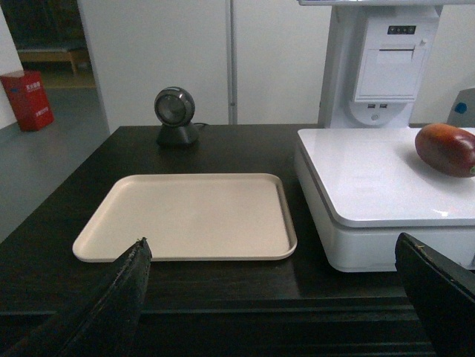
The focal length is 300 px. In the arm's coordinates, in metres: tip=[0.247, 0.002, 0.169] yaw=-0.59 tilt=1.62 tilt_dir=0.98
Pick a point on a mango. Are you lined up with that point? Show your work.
Mango: at (445, 148)
Where the gripper would land if lowered vertically: below the image
Error right in the image ≈ 0.247 m
Error up in the image ≈ 0.278 m
Image right, in the arm's axes = (cos(yaw), sin(yaw)) = (cos(-0.59), sin(-0.59)) = (0.831, -0.556)
Image up, in the arm's axes = (-sin(yaw), cos(yaw)) = (0.556, 0.831)
Move = error right × image right + error up × image up = 0.247 × (0.831, -0.556) + 0.278 × (0.556, 0.831) = (0.360, 0.094) m
New position = tip + move = (0.247, 0.002) + (0.360, 0.094) = (0.607, 0.096) m
Distance to move = √(0.360² + 0.094²) = 0.372 m
Lined up (within 0.02 m)? 0.372 ≥ 0.02, so no
